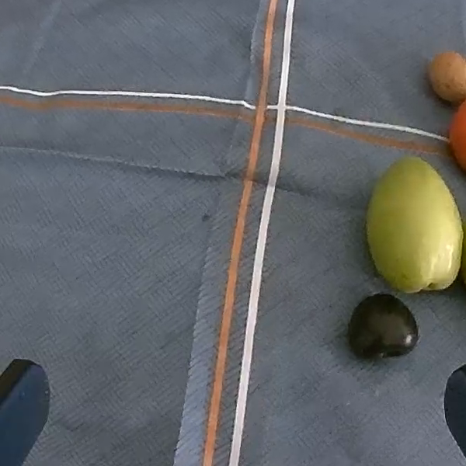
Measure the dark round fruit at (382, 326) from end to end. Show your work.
Actual span ≈ 2.3 cm
Edge pixels: (382, 293), (382, 356)
Span in pixels = 356 − 293 = 63 px
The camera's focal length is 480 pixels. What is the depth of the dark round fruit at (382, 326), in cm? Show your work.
Depth = focal length × actual span / span in pixels = 480 × 2.3 / 63 = 17.5 cm
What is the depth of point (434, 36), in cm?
23.5
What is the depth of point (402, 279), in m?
0.166
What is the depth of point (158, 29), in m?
0.239
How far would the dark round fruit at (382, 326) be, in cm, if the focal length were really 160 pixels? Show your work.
Depth = focal length × actual span / span in pixels = 160 × 2.3 / 63 = 5.8 cm
